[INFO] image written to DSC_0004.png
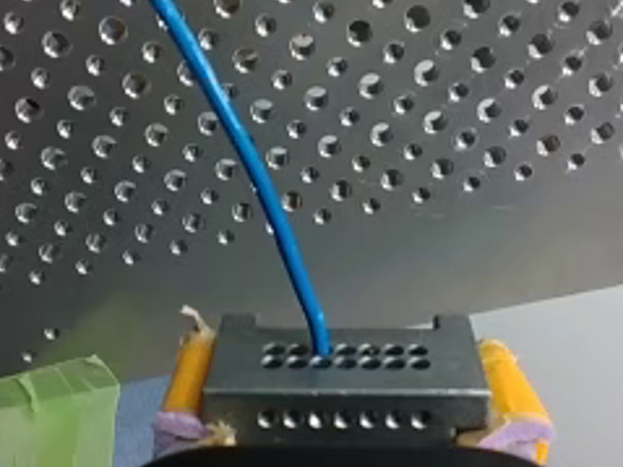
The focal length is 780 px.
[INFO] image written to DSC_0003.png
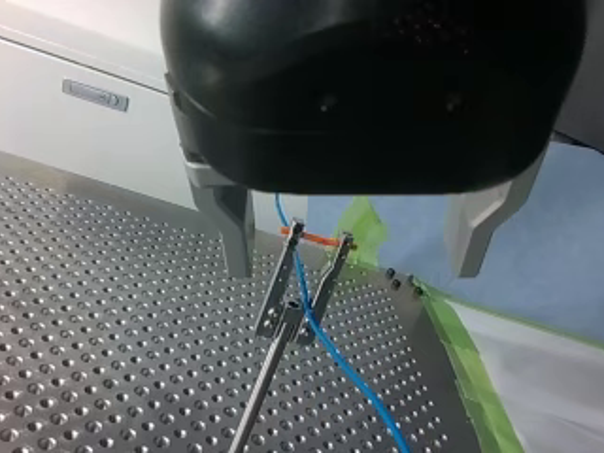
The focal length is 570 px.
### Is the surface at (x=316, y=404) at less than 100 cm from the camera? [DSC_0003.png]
yes

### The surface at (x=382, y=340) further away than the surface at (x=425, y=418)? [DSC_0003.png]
yes

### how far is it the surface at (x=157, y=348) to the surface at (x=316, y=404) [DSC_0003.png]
12.6 cm

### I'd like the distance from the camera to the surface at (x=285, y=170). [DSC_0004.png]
29.6 cm

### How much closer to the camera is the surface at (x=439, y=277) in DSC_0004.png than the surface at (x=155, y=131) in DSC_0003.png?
73.8 cm

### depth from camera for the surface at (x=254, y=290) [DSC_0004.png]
33.1 cm

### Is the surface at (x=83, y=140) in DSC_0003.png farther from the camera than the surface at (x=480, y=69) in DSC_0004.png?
yes

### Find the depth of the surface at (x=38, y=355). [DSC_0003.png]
37.9 cm

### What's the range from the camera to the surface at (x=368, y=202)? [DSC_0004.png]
31.1 cm

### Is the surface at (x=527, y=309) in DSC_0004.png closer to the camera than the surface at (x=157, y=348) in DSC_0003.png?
yes

